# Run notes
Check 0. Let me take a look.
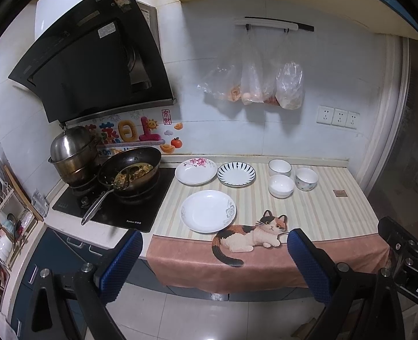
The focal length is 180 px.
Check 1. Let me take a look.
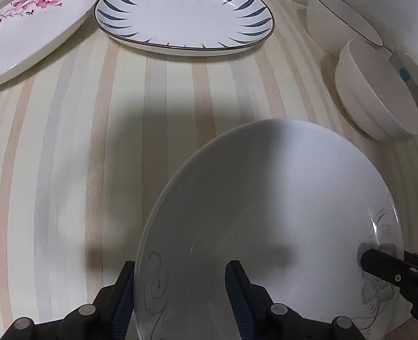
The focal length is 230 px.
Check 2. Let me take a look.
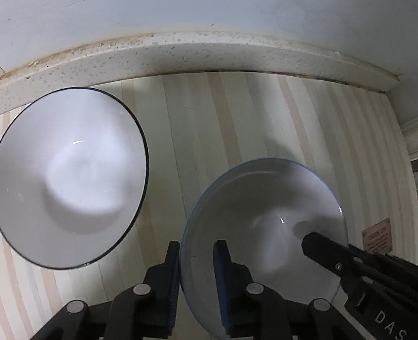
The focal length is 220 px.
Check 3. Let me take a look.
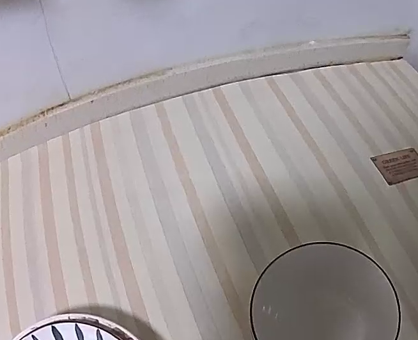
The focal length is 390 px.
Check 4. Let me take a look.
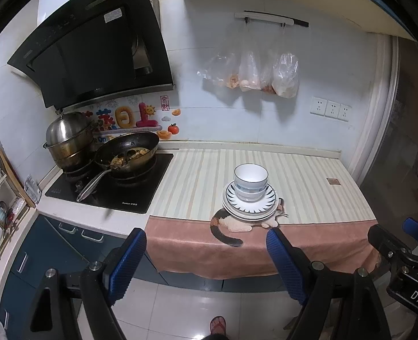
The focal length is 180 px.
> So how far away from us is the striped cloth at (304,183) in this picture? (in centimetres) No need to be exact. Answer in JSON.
{"value_cm": 76}
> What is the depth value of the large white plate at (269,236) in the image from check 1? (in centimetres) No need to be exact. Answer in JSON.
{"value_cm": 15}
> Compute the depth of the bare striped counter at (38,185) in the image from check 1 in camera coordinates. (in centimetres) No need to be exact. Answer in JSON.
{"value_cm": 16}
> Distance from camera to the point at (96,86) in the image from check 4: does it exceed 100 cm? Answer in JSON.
{"value": false}
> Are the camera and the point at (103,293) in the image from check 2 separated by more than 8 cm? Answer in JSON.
{"value": true}
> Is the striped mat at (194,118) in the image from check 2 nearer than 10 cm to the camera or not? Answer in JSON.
{"value": false}
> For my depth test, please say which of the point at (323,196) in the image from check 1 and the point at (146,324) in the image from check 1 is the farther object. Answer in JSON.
{"value": "point at (323,196) in the image from check 1"}
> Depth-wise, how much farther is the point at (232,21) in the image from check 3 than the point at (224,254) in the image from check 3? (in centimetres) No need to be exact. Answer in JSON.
{"value_cm": 12}
